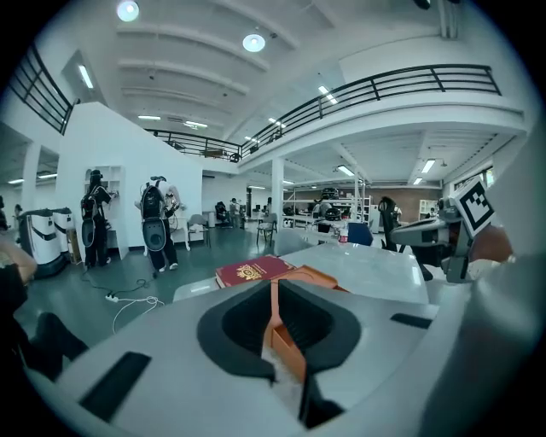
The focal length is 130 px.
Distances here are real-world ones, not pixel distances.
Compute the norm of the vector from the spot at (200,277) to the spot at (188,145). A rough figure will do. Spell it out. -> Four hundred seventy-nine centimetres
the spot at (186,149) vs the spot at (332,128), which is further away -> The spot at (186,149)
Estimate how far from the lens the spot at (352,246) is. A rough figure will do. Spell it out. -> Eighty-eight centimetres
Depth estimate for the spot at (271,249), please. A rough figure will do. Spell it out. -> Two hundred ninety-nine centimetres
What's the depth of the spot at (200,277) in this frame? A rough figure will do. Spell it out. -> One hundred sixty-two centimetres
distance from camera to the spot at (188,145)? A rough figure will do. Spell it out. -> Three hundred ninety-seven centimetres
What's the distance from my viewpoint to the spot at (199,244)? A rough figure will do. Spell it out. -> Three hundred three centimetres
